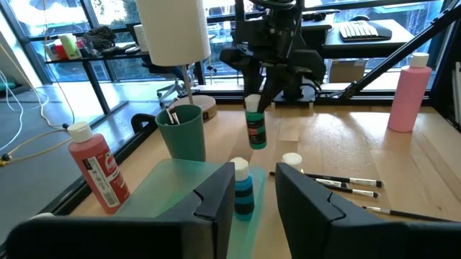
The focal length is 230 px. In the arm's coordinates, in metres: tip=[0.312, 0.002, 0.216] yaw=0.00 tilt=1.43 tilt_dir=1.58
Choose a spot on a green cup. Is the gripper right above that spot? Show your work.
Green cup: at (183, 136)
Going straight down, the gripper lands: below the picture
Gap right in the picture ~ -0.106 m
Gap up in the picture ~ 0.266 m
Picture right, in the arm's axes = (cos(yaw), sin(yaw)) = (cos(0.00), sin(0.00)) = (1.000, 0.000)
Picture up, in the arm's axes = (-sin(yaw), cos(yaw)) = (0.000, 1.000)
Move = gap right * picture right + gap up * picture up = -0.106 * (1.000, 0.000) + 0.266 * (0.000, 1.000) = (-0.106, 0.266) m
Target = tip + move = (0.312, 0.002) + (-0.106, 0.266) = (0.206, 0.268) m
Distance to move = sqrt((-0.106)**2 + 0.266**2) = 0.286 m
Lined up (within 0.02 m)? 0.286 >= 0.02, so no
